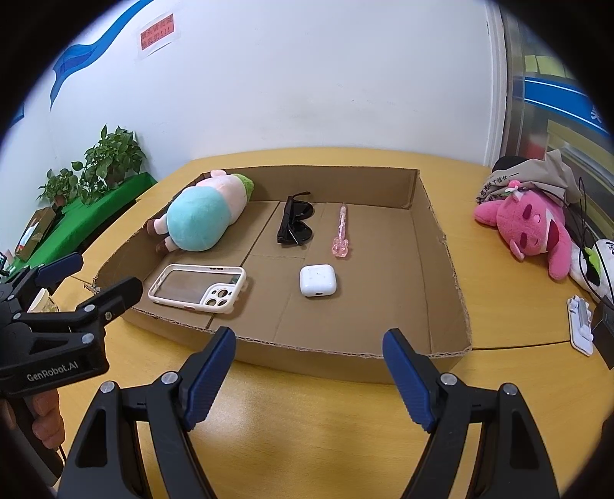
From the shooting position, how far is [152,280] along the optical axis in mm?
319

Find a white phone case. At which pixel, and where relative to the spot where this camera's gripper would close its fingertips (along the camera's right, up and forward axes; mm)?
(200, 290), offset (-151, -1, 169)

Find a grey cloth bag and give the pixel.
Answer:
(533, 179)

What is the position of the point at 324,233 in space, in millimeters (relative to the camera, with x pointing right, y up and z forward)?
(23, 48, 372)

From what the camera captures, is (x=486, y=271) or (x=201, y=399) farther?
(x=486, y=271)

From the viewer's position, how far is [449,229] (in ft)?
1.221

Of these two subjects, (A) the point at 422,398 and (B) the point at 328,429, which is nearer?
(A) the point at 422,398

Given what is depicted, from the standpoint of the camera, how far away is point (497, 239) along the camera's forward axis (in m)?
0.340

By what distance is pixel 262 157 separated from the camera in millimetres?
797

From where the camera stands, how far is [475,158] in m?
0.771

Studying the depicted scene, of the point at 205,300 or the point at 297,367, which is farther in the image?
the point at 205,300

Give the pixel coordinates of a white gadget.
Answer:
[581,323]

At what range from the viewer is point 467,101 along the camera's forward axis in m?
0.617

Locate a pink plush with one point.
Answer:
(537, 227)

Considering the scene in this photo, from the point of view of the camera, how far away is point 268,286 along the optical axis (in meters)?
0.296

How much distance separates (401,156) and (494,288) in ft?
2.033

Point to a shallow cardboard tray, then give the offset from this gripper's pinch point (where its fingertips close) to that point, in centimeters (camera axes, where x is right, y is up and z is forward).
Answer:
(445, 276), offset (13.3, 2.3, 7.4)

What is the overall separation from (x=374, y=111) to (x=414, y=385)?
944 mm

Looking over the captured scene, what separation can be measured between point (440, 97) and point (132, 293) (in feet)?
3.442

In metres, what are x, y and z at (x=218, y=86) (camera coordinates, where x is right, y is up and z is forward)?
(-0.381, 0.742, 0.725)

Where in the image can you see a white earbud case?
(317, 281)

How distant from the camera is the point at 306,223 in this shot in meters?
0.394

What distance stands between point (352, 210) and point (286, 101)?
663 millimetres
